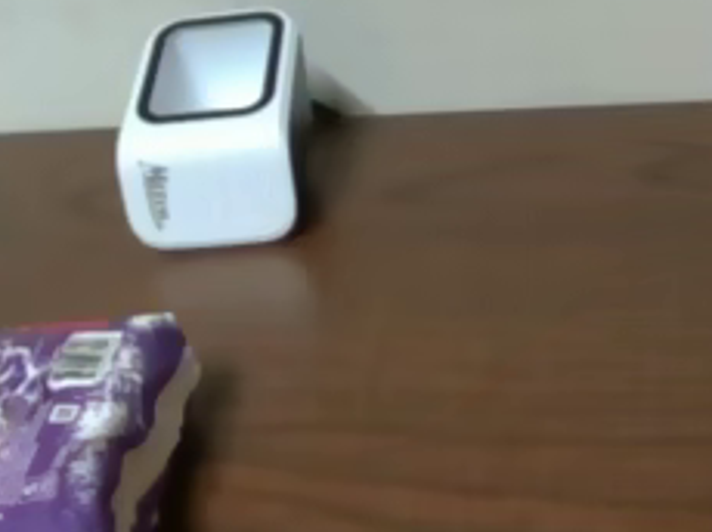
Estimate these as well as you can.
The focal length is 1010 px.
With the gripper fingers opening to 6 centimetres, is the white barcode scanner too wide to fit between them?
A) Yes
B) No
A) Yes
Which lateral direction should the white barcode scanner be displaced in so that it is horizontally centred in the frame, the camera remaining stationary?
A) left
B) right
B) right
